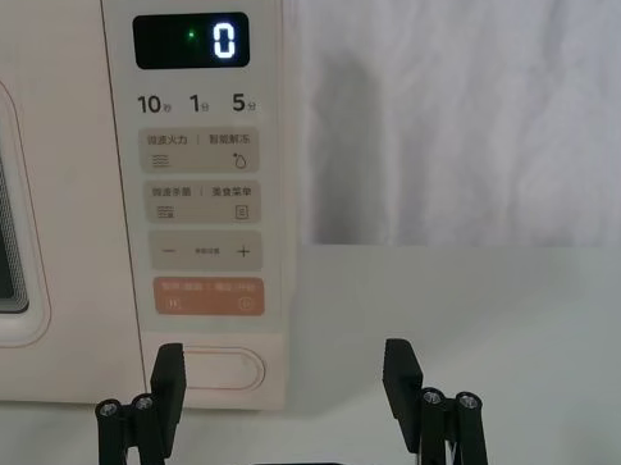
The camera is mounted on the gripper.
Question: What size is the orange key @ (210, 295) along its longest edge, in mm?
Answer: About 59 millimeters

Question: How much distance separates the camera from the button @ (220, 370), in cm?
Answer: About 28.4 centimeters

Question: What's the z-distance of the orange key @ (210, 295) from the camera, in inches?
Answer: About 10.6 inches

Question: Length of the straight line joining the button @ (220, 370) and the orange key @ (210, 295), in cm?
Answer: About 4.9 centimeters

